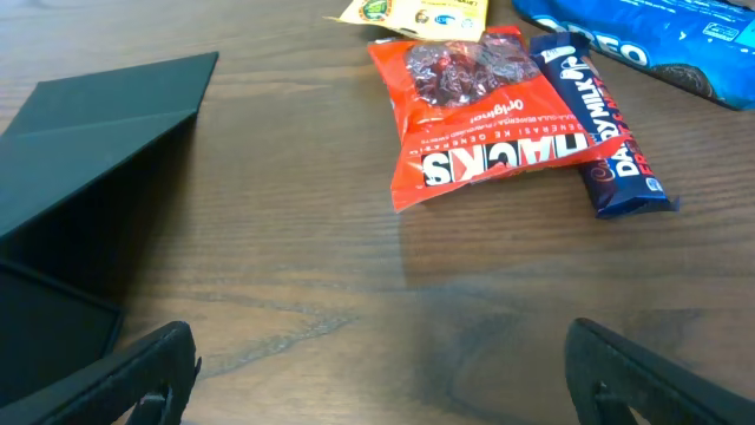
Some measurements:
From the camera's view, does putting your hand on the left side of the blue Oreo packet @ (682, 39) and pushing move the blue Oreo packet @ (682, 39) toward the yellow packet @ (428, 19)? Return JSON.
Answer:
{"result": "no"}
If the blue Oreo packet @ (682, 39) should be pushed toward the yellow packet @ (428, 19), do the fingers go on its right or left side in the camera image? Return JSON.
Answer:
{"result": "right"}
